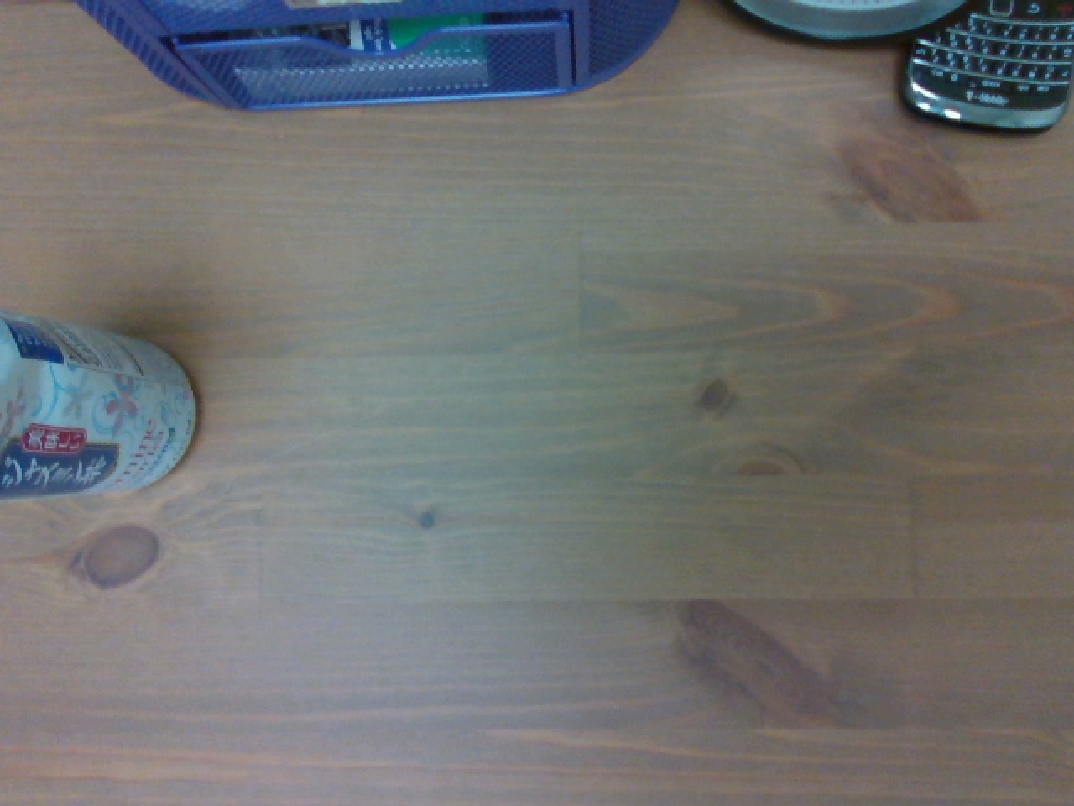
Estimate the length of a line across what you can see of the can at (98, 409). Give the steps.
True size ≈ 5.2 cm
Endpoints: (98, 329), (98, 492)
Apparent size = 492 - 329 = 163 px
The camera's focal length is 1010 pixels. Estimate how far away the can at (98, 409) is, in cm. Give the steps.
Depth = focal length · true size / apparent size = 1010 · 5.2 / 163 = 32.2 cm
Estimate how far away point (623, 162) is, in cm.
37.6
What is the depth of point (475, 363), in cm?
37.5
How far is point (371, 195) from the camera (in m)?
0.38
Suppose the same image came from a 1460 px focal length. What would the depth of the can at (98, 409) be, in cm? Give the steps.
Depth = focal length · true size / apparent size = 1460 · 5.2 / 163 = 46.6 cm
